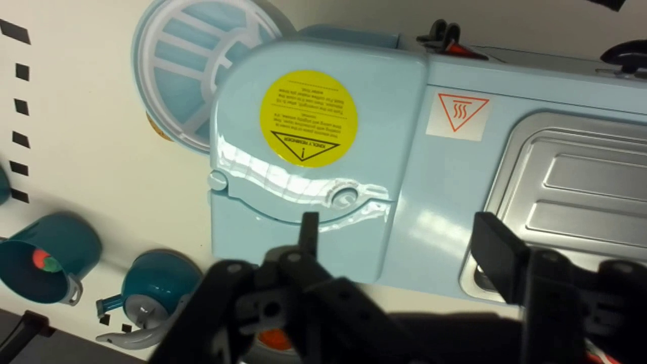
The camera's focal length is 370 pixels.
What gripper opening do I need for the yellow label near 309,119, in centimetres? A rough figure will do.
Approximately 7 centimetres.
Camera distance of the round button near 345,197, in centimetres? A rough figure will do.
About 26 centimetres from the camera.
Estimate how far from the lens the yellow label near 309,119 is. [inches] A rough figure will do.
Somewhere near 10 inches.
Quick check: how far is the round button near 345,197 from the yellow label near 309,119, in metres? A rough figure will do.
Best guess: 0.06 metres.
